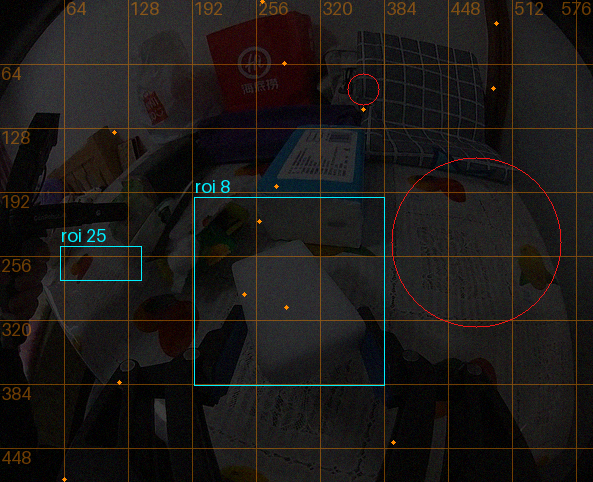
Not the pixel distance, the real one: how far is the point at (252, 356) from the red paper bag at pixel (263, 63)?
0.555 metres or so.
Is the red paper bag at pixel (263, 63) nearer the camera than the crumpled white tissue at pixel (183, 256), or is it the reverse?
The crumpled white tissue is nearer the lens.
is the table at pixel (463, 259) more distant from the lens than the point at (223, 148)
nope
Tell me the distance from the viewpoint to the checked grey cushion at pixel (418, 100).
Approximately 0.314 metres.
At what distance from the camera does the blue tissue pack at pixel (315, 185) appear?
Close to 0.174 metres.
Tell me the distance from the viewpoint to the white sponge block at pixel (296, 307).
The white sponge block at pixel (296, 307) sits about 0.106 metres away.
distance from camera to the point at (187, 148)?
Its depth is about 0.306 metres.
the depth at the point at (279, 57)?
About 0.365 metres from the camera.
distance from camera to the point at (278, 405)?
Roughly 0.127 metres.
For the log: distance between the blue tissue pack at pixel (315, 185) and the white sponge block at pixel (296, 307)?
Around 0.105 metres, point to point.
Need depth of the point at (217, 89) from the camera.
I'd estimate 0.532 metres.
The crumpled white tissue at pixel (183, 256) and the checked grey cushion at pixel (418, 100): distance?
Looks like 0.449 metres.
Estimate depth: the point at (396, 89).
That's 0.313 metres.
